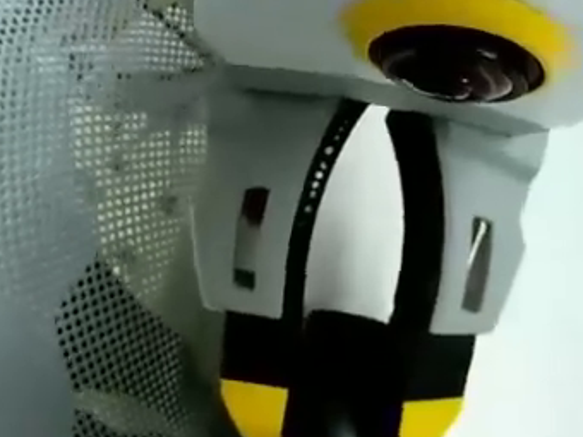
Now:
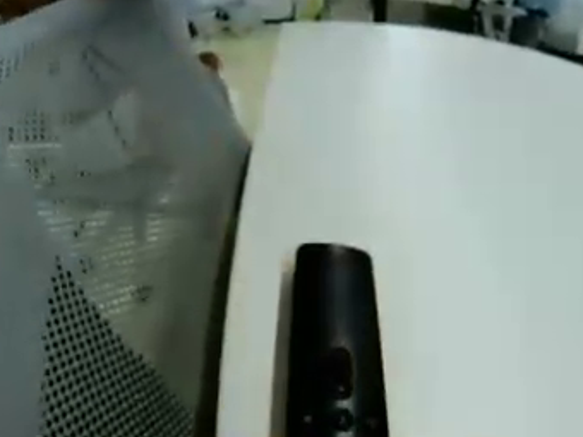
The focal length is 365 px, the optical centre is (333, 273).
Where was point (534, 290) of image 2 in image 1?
[569, 404]
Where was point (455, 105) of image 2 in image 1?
[550, 131]
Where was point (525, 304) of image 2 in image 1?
[556, 418]
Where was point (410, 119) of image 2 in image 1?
hidden
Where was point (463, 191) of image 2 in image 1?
[539, 260]
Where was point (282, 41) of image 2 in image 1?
out of view
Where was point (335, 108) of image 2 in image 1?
hidden
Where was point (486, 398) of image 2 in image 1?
out of view
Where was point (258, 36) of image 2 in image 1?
out of view
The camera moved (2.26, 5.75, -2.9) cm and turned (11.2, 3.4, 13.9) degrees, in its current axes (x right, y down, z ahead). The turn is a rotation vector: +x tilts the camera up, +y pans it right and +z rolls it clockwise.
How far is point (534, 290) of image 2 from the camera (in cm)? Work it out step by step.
Same point in image 1: (569, 404)
Lens distortion: too large to triangulate
Estimated depth: about 17.6 cm
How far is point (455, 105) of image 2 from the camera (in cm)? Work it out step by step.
Same point in image 1: (550, 131)
Lens distortion: too large to triangulate
Estimated depth: about 32.4 cm
